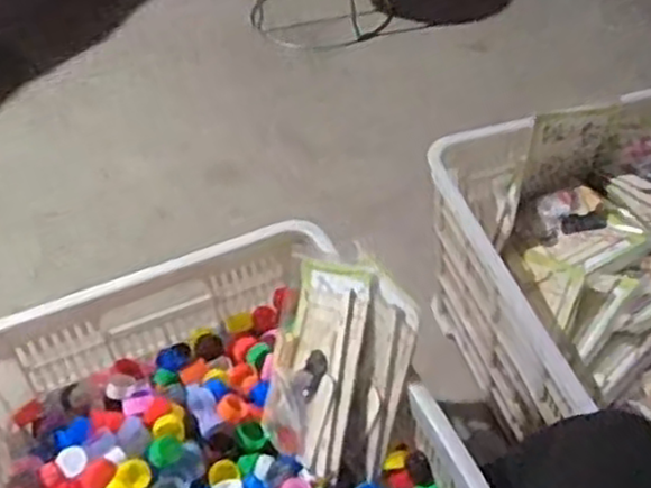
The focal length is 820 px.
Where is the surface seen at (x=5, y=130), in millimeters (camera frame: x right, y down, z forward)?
(-625, -232, 1745)

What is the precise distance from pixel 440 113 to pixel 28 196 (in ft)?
2.771

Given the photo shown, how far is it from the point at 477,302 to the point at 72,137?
1.012 meters

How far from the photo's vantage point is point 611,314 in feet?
3.070

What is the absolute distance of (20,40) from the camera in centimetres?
197.4

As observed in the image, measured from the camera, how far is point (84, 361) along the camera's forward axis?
1.019 metres

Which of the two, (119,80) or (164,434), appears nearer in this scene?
(164,434)

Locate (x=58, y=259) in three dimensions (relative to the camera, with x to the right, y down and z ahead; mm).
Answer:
(-423, 20, 1430)

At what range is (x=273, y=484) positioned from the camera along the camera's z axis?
941mm

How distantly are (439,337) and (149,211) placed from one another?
1.953ft

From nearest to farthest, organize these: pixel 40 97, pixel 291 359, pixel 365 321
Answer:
pixel 365 321 < pixel 291 359 < pixel 40 97

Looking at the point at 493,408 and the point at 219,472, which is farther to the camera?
the point at 493,408

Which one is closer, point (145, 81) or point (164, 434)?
point (164, 434)

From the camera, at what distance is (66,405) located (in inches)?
40.19

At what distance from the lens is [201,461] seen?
0.939m

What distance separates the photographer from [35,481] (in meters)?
0.912

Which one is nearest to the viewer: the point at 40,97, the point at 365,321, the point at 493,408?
the point at 365,321

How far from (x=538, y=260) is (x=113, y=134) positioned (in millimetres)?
1022

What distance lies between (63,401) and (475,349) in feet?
1.719

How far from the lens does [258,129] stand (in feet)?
5.641

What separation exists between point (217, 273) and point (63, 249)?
51.3cm

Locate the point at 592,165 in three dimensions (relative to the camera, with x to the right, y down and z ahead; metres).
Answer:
(0.390, -0.114, 1.153)

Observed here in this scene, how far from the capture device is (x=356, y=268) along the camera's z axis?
900mm
